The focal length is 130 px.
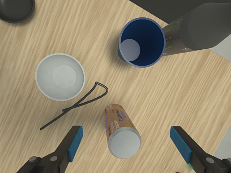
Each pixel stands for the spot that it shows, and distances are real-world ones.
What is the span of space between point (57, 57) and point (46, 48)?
0.040 meters

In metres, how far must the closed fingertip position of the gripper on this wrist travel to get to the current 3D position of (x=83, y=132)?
0.214

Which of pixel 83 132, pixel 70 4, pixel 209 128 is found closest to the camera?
pixel 70 4

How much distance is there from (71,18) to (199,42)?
250 millimetres

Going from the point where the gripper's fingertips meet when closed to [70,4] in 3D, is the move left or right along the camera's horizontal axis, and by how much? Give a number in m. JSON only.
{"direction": "left", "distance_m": 0.109}

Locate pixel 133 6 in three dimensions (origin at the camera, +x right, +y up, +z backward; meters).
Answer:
(0.041, 0.182, -0.294)

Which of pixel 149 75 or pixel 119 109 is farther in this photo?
pixel 149 75

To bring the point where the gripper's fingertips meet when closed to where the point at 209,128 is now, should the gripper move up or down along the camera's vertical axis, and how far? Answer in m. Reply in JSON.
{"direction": "down", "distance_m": 0.074}

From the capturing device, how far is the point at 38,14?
0.270 m

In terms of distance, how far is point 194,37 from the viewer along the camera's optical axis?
0.178m

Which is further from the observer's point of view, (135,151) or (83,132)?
(83,132)

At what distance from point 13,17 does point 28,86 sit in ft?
0.476

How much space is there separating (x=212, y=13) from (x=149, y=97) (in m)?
0.213

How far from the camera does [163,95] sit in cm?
33.6

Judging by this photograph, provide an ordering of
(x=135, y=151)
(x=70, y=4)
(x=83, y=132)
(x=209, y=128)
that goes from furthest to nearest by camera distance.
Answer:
(x=209, y=128) → (x=83, y=132) → (x=70, y=4) → (x=135, y=151)

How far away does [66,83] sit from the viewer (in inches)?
11.60

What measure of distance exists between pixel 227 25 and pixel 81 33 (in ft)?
0.827

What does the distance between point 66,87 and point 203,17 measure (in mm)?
276

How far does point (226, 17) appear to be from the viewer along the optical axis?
144 mm

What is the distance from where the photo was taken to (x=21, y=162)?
311mm

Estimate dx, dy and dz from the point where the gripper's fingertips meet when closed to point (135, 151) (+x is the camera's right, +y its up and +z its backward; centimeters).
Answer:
(2.0, -5.2, -5.8)

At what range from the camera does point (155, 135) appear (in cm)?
35.0

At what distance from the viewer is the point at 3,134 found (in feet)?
0.971

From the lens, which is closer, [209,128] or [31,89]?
[31,89]

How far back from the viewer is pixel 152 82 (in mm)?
327

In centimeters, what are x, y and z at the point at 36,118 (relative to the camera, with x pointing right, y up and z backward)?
(-18.6, -7.7, -30.1)

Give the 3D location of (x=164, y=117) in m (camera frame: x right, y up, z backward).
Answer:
(0.132, -0.083, -0.346)
